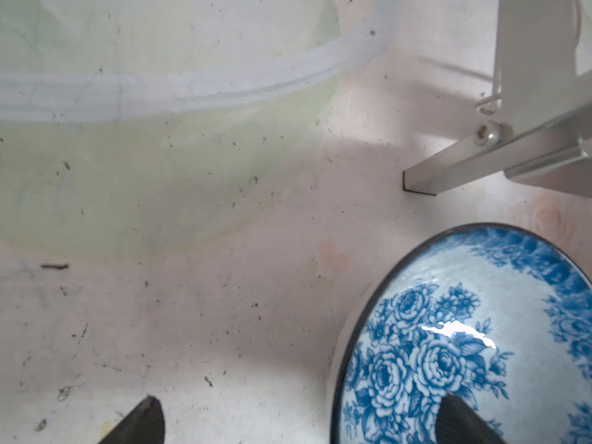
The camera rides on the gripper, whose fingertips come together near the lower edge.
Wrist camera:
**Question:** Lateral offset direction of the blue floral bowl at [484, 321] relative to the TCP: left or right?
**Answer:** right

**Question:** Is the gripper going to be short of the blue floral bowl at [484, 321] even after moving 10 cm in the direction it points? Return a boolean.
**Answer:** false

